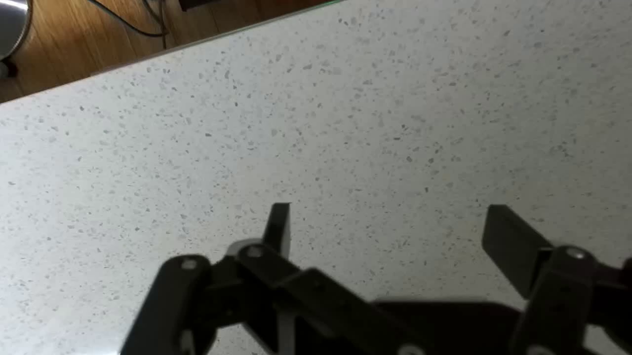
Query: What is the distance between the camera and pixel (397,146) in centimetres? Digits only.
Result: 26.0
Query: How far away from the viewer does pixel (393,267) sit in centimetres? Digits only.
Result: 28.8
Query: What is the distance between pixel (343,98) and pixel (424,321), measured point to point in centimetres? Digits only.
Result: 18.7
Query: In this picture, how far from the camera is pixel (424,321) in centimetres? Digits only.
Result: 8.8
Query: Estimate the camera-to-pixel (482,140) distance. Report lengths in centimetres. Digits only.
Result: 25.6
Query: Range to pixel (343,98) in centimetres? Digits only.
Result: 25.1
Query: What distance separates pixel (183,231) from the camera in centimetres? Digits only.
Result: 28.9
